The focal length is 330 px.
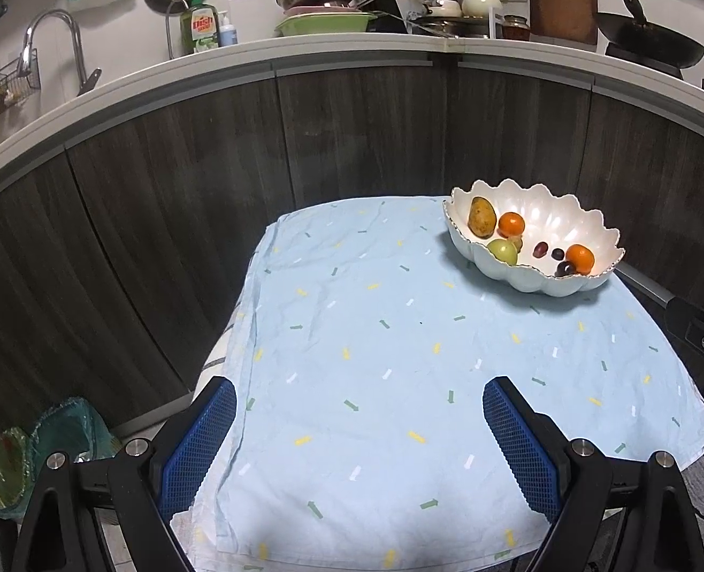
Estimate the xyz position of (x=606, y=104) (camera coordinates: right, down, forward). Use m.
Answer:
(0.458, -0.331, 0.392)

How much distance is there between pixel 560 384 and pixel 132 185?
26.70 inches

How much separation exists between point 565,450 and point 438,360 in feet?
0.870

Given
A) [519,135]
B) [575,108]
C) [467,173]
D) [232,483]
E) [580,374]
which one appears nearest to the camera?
[232,483]

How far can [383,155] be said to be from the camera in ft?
2.366

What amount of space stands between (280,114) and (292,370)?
0.468 meters

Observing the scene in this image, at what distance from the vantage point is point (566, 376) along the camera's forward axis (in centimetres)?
28.3

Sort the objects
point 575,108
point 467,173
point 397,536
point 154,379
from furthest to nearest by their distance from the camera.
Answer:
point 467,173, point 154,379, point 575,108, point 397,536

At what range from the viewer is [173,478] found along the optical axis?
62 millimetres

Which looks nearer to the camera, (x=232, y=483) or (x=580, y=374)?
(x=232, y=483)

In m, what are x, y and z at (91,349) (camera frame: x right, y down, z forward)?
(-0.560, 0.134, 0.531)

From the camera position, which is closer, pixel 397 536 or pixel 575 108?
pixel 397 536

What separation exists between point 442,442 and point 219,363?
24.7cm

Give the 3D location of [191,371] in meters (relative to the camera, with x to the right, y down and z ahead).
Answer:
(-0.397, 0.208, 0.722)

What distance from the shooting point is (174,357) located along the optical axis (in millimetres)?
676

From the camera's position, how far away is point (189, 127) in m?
0.466

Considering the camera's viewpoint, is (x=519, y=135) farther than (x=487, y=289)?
Yes

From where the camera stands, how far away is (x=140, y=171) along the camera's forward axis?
0.454 m

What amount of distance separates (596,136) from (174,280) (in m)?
0.873

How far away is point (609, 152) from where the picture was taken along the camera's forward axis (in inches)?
17.06

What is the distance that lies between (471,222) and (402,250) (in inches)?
4.67

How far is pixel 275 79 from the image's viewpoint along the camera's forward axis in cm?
50.2

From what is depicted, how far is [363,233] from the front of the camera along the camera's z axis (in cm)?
53.2
